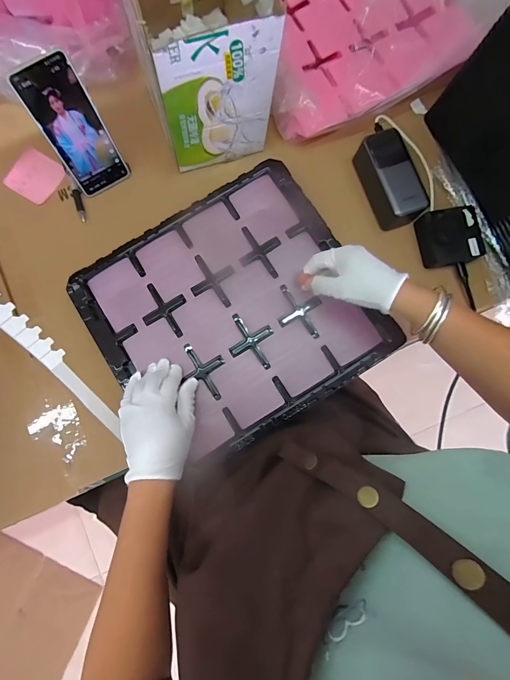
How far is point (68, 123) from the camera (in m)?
0.453
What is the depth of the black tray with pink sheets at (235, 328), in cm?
46.9
